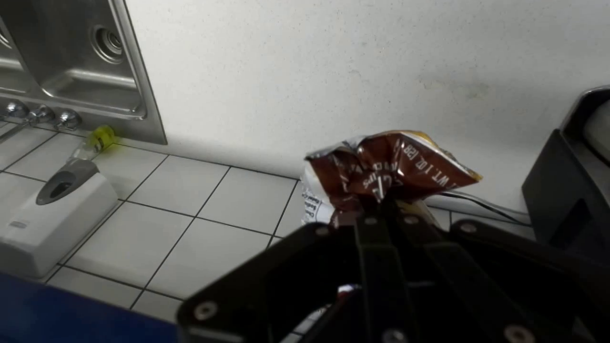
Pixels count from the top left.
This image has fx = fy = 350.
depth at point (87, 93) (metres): 1.00
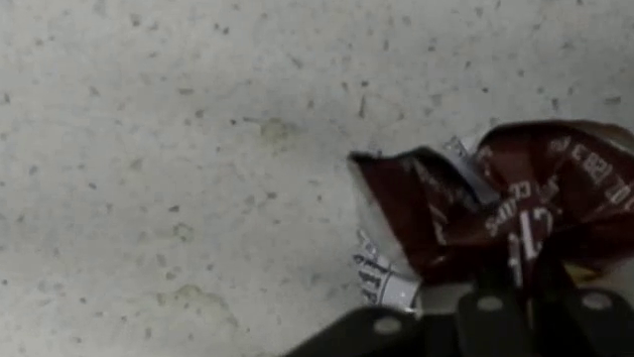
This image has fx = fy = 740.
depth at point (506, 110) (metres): 0.19
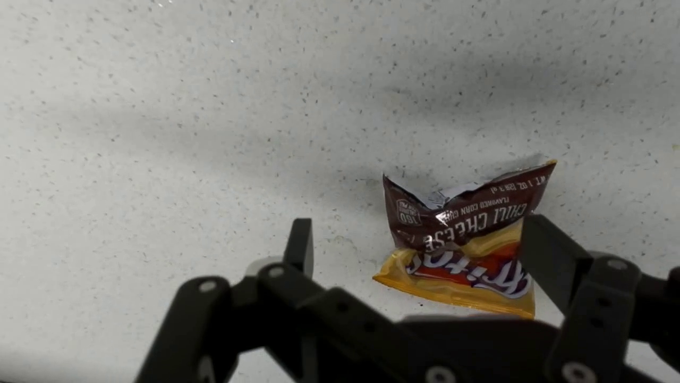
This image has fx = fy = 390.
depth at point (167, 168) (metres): 0.29
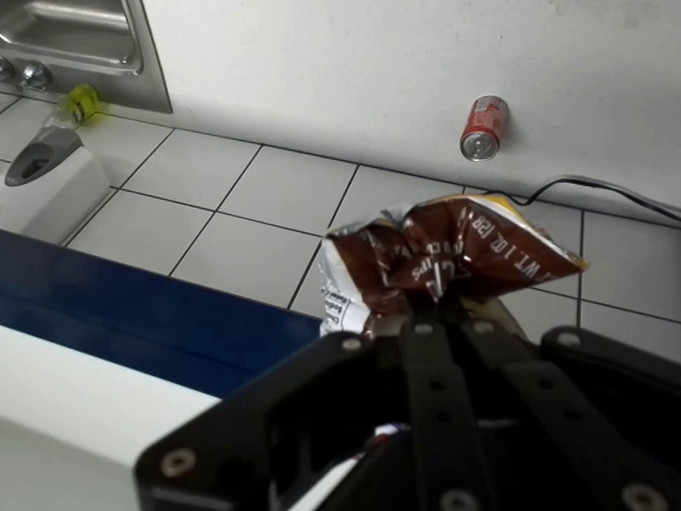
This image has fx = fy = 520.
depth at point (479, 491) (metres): 0.07
